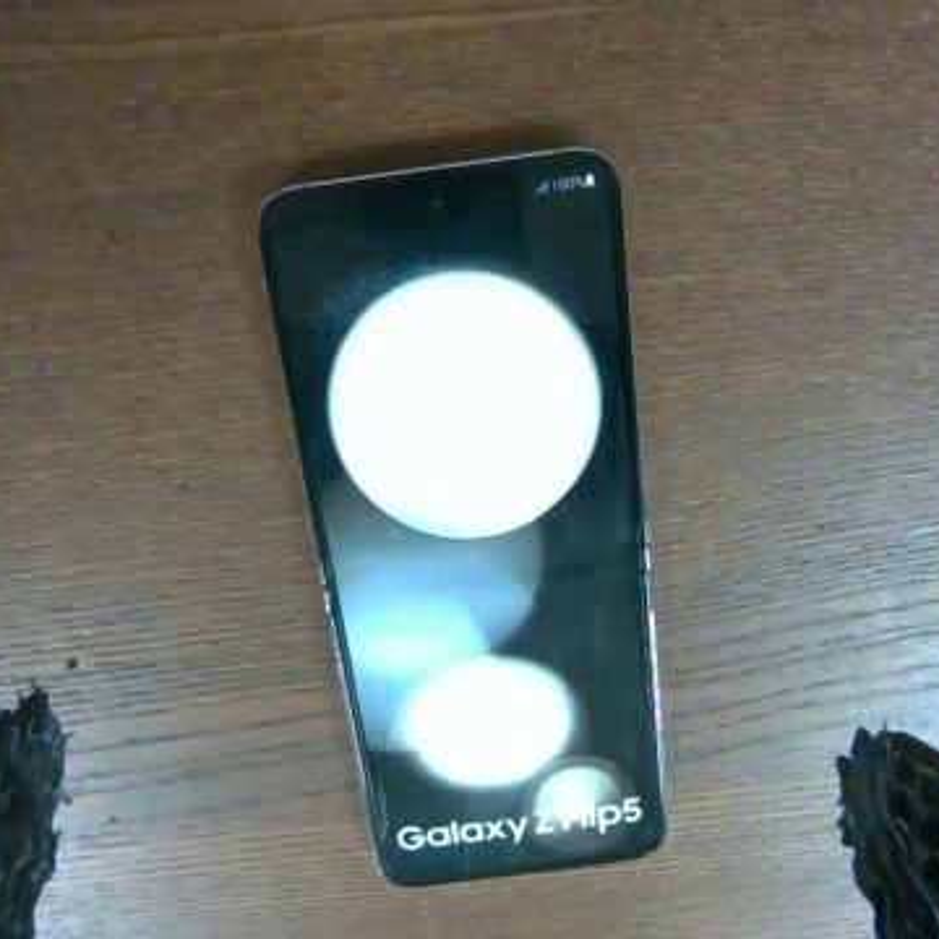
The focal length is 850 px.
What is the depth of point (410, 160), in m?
0.174
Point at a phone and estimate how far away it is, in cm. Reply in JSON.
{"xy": [444, 264], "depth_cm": 17.3}
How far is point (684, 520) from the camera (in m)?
0.195
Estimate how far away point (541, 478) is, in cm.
18.5
